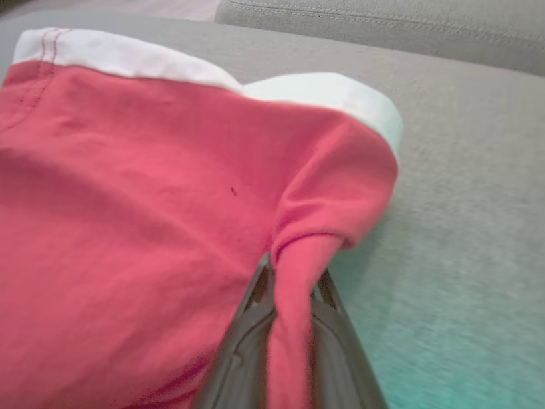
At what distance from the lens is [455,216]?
0.126 m

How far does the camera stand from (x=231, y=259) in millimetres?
104

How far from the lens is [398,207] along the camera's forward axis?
132 mm

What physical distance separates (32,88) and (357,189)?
145mm

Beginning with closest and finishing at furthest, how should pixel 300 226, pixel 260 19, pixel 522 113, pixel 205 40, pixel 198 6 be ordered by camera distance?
pixel 300 226, pixel 522 113, pixel 205 40, pixel 260 19, pixel 198 6

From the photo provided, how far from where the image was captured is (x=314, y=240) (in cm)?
8.5

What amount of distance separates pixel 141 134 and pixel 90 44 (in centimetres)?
5.1

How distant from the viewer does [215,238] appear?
0.109 m

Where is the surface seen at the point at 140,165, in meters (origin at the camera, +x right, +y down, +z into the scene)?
(-0.049, -0.014, 0.125)

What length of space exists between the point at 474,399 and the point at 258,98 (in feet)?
0.385

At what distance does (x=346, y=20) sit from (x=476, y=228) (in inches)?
14.88

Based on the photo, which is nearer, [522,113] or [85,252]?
[85,252]

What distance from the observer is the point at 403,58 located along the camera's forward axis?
0.238m

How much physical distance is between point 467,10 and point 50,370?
0.472m

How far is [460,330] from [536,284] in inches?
1.31

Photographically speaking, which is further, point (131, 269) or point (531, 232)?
point (531, 232)

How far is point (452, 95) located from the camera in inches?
7.60

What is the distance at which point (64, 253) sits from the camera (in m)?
0.098

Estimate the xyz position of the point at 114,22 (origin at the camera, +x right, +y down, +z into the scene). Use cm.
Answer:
(-16.0, -18.5, 35.4)

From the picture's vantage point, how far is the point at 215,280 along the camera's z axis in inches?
3.76

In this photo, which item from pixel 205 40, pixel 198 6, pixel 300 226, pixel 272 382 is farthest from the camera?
pixel 198 6

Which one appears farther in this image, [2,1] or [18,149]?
[2,1]

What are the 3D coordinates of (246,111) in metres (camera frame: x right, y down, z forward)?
(-0.009, -0.033, 0.123)
